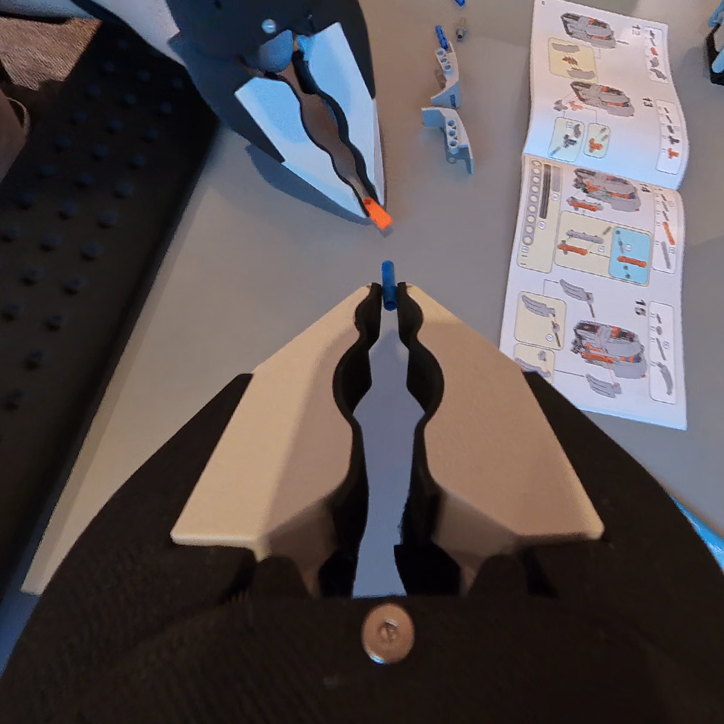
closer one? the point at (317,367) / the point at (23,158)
the point at (317,367)
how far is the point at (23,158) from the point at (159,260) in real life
9.6 cm
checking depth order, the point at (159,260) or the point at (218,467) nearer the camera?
the point at (218,467)
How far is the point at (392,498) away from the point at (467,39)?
36.5 cm
